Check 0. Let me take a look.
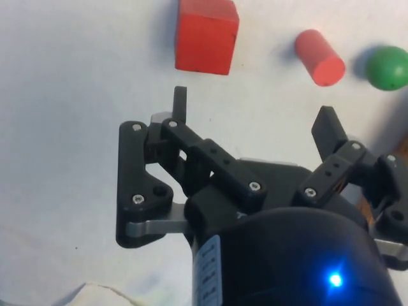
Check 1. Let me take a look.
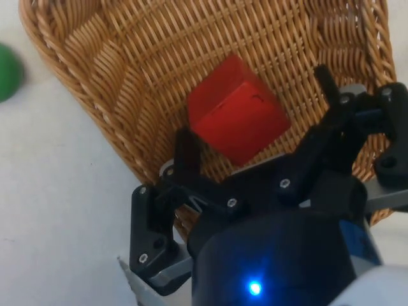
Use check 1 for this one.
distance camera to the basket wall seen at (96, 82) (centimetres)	24.2
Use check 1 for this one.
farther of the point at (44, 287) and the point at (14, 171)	point at (44, 287)
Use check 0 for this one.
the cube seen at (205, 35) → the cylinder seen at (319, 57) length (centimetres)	10.2
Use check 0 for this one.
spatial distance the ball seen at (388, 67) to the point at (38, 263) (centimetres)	52.9
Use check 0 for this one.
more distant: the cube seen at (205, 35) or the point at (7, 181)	point at (7, 181)
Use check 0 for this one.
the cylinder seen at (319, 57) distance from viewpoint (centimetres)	34.2
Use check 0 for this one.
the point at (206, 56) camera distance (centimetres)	33.5
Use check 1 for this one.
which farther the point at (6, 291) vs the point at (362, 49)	point at (6, 291)
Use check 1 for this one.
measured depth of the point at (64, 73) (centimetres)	22.5
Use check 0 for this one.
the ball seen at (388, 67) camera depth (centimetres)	37.0
